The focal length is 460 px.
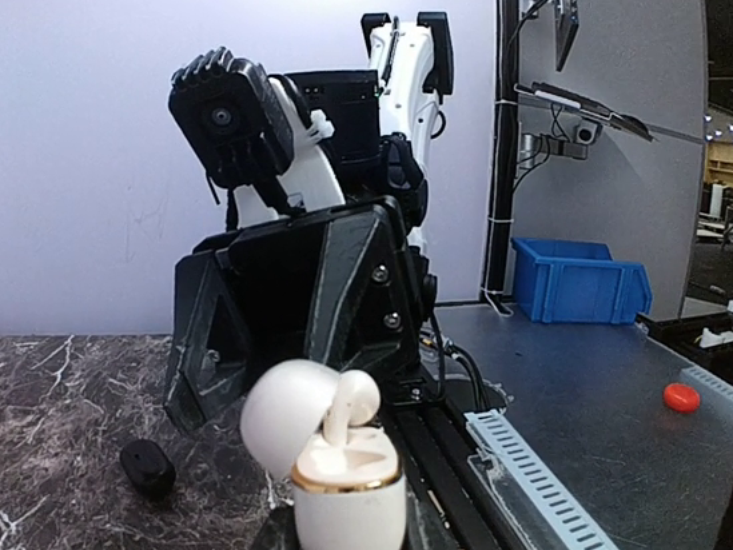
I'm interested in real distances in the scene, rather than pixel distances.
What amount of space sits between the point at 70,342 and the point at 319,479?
0.650m

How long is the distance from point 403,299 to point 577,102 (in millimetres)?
623

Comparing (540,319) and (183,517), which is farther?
(540,319)

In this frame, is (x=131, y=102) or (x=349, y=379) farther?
(x=131, y=102)

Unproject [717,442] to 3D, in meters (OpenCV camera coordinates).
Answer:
(0.389, 0.180, 0.379)

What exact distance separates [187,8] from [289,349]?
0.615 m

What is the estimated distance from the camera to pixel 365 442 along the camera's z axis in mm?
81

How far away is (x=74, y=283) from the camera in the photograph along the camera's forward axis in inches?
25.45

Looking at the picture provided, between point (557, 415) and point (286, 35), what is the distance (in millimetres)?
630

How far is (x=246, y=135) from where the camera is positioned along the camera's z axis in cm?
16.1

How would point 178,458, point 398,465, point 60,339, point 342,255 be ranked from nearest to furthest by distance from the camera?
point 398,465 → point 342,255 → point 178,458 → point 60,339

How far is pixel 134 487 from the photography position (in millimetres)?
317

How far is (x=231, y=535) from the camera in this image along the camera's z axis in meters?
0.286

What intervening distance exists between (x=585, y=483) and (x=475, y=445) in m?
0.112

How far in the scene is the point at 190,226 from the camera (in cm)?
67.0

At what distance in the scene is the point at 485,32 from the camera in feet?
2.249

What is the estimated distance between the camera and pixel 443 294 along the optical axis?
0.805 metres

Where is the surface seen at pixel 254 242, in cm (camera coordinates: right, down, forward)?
(-4.7, -1.4, 18.7)

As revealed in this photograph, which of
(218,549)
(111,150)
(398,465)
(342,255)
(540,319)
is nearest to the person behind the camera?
(398,465)

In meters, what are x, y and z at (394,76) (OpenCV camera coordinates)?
(0.027, -0.178, 0.386)

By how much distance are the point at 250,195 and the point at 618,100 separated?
3.583ft

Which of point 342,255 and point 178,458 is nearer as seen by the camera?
point 342,255

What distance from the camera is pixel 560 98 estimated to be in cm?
64.9
